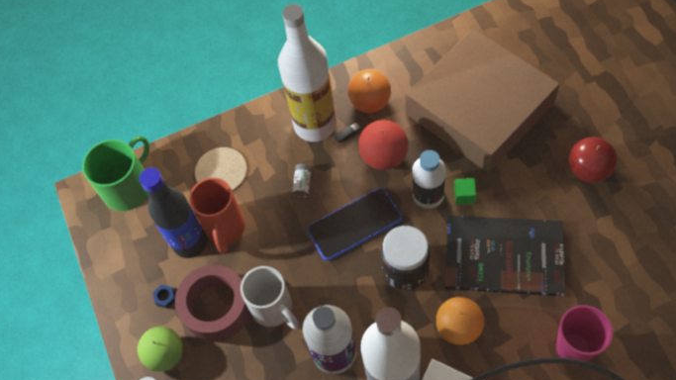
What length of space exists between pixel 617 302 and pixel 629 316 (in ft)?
0.09

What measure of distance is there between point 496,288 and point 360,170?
302 millimetres

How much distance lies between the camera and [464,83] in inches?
54.16

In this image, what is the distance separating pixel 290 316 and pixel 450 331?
9.25 inches

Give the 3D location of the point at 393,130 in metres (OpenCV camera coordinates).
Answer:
(0.090, -0.097, 1.333)

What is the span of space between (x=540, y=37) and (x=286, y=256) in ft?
1.99

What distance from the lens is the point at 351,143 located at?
1.41 meters

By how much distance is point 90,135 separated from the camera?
227.7 cm

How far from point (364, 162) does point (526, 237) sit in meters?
0.29

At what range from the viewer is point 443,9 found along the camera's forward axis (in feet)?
7.78

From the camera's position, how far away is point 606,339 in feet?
3.75

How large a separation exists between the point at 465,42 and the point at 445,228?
33.0 centimetres

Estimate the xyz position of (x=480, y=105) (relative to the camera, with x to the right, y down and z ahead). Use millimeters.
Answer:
(234, -139, 1354)

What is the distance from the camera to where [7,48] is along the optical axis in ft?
8.01

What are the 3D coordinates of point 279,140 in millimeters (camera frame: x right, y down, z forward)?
(-102, -87, 1427)

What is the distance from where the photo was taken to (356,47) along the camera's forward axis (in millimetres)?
2338

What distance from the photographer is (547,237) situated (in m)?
1.29

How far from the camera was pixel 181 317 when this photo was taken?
1243mm
